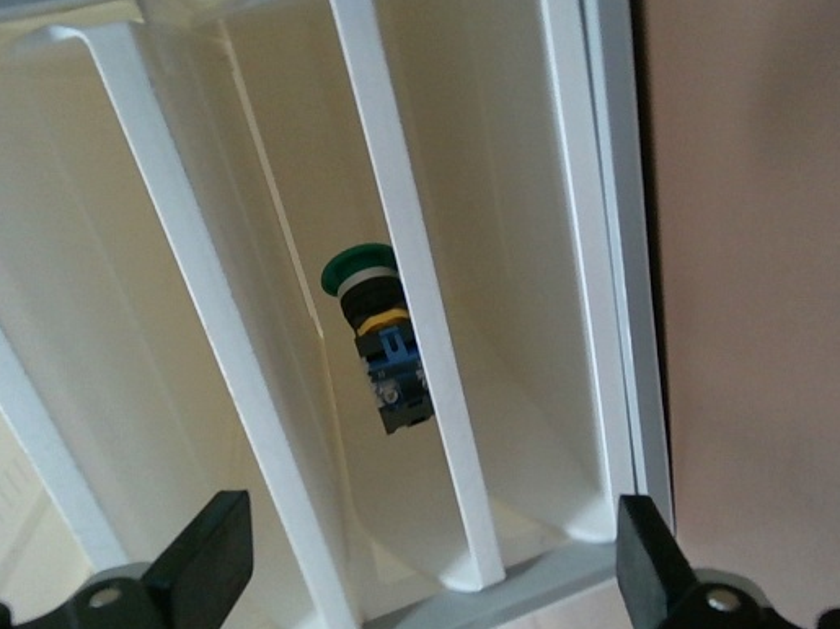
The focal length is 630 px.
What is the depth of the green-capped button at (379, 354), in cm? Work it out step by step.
Physical size ≈ 8.2 cm
Edge pixels: (352, 247), (398, 429)
Apparent size = √((398 - 352)² + (429 - 247)²) = 188 px
Distance from the camera = focal length · physical size / apparent size = 630 · 8.2 / 188 = 27.5 cm
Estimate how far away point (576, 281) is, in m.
0.27
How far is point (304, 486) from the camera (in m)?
0.23
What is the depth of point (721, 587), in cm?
10.7
